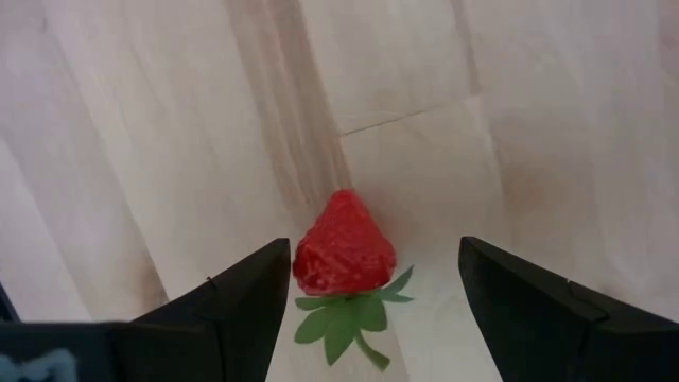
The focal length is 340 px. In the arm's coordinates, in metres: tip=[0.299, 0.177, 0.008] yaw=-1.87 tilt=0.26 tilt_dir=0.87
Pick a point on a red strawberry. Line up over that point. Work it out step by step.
Red strawberry: pixel (344, 257)
Going straight down, the gripper lands at: (374, 251)
Error right in the image ≈ -0.007 m
Error up in the image ≈ 0.002 m
Image right, in the arm's axes = (cos(yaw), sin(yaw)) = (cos(-1.87), sin(-1.87)) = (-0.295, -0.956)
Image up, in the arm's axes = (-sin(yaw), cos(yaw)) = (0.956, -0.295)
Move = error right * image right + error up * image up = -0.007 * (-0.295, -0.956) + 0.002 * (0.956, -0.295) = (0.004, 0.006) m
Target = tip + move = (0.299, 0.177) + (0.004, 0.006) = (0.303, 0.183) m
Distance to move = sqrt(0.004^2 + 0.006^2) = 0.007 m
Lined up already (within 0.02 m)? 0.007 < 0.02, so yes
